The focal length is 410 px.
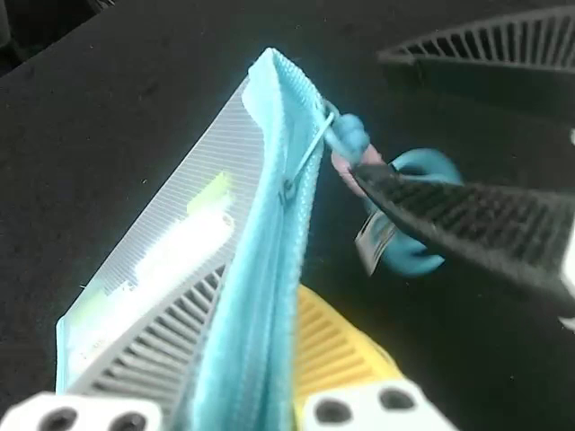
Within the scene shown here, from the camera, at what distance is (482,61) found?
0.137 meters

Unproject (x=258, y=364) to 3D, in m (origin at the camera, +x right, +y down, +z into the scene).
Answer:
(-0.005, 0.036, 0.096)

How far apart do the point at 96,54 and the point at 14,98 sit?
87 millimetres

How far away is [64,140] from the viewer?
0.348 metres

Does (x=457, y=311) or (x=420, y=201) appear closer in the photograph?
(x=420, y=201)

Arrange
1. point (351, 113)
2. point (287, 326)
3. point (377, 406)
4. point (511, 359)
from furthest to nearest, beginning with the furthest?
point (351, 113) > point (511, 359) > point (287, 326) > point (377, 406)

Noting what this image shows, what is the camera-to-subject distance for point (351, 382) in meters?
0.084

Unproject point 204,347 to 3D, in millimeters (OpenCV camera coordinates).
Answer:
(-16, 30, 91)

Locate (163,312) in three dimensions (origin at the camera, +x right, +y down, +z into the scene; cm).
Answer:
(-2.8, 2.5, 10.0)

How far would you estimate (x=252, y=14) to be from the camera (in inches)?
14.89

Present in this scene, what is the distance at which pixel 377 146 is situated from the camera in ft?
0.945

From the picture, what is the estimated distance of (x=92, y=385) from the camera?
0.266ft

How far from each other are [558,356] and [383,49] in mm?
244

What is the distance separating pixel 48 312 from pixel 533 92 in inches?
11.60

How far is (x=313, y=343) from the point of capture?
3.88 inches

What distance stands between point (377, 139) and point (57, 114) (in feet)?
0.915

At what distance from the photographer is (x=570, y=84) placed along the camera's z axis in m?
0.119

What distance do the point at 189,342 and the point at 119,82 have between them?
0.336 meters

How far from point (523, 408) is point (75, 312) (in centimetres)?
26.3

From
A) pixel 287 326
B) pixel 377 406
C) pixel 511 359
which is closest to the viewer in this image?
pixel 377 406

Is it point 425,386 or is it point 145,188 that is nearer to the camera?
point 425,386

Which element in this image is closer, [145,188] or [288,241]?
[288,241]

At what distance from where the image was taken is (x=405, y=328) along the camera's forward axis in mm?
229
